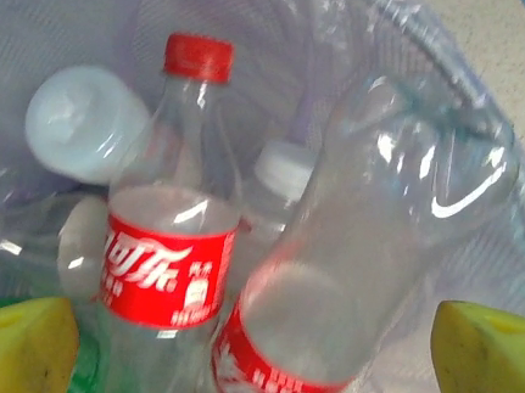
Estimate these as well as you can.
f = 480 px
Operator: Of the two sideways gaps around the bottle @ x=171, y=219, is the gap to the left border the larger one?
Robot: No
Operator: To lose sight of the bottle @ x=171, y=219 as quickly as possible by panning, which way should the camera go, right or left?
Robot: Right
